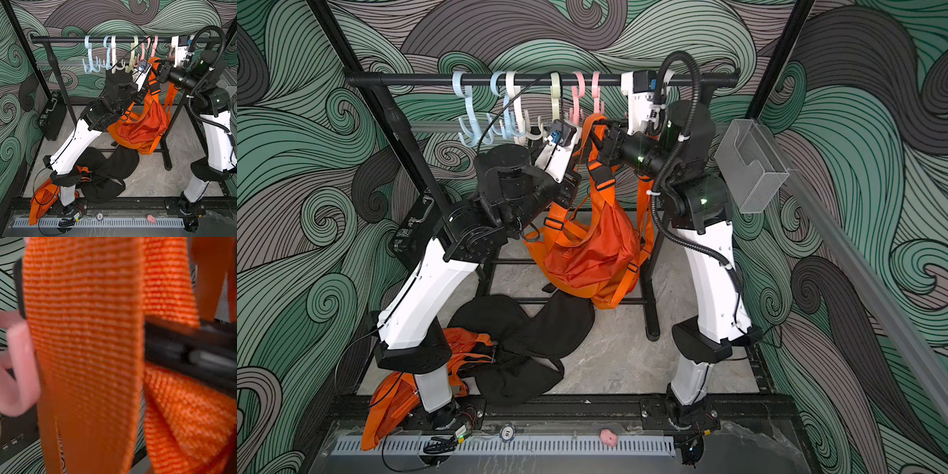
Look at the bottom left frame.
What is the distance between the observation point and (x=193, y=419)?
9.4 cm

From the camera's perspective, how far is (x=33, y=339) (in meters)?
0.091

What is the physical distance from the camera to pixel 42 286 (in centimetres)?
8.3

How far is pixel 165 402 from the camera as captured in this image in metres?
0.093

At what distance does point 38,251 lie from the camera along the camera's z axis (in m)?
0.084
